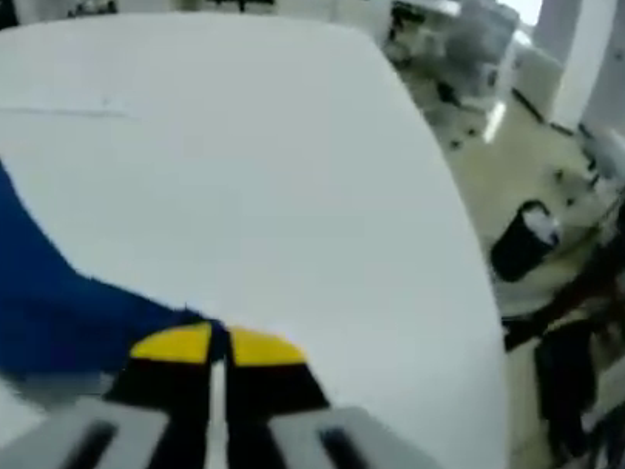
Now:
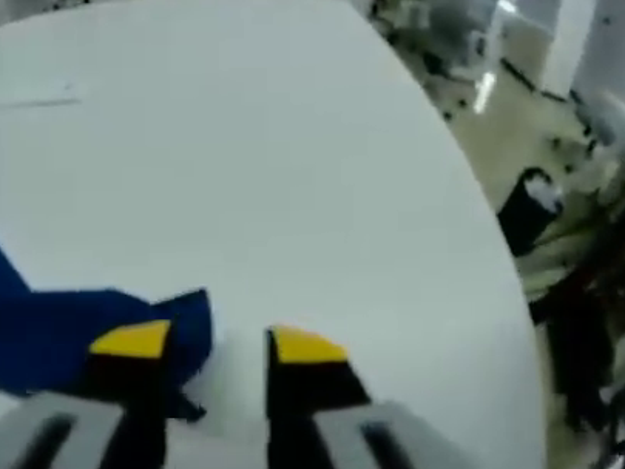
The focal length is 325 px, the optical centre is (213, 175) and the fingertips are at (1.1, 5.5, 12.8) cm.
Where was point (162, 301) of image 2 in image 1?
[182, 307]
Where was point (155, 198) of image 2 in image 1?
[185, 214]
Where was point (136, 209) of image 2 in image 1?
[169, 222]
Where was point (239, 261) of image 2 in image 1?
[249, 274]
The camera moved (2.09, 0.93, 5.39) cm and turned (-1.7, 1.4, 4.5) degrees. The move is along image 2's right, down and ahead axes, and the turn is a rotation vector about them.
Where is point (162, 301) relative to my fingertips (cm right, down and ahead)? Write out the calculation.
In image 1: (182, 307)
Lens distortion: too large to triangulate
Estimated depth ~ 18.1 cm
Right of the camera ~ -3.0 cm
Down from the camera ~ 7.5 cm
From the fingertips = (right, down, depth) - fingertips = (-3.0, 7.5, 18.1) - (1.1, 5.5, 12.8) = (-4.1, 2.0, 5.3) cm
Between the fingers? no
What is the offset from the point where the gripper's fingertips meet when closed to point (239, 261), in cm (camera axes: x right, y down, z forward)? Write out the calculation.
In image 1: (249, 274)
Lens distortion: too large to triangulate
Estimated depth ~ 20.7 cm
Right of the camera ~ 1.8 cm
Down from the camera ~ 5.6 cm
From the fingertips = (right, down, depth) - fingertips = (1.8, 5.6, 20.7) - (1.1, 5.5, 12.8) = (0.7, 0.1, 7.9) cm
Between the fingers? no
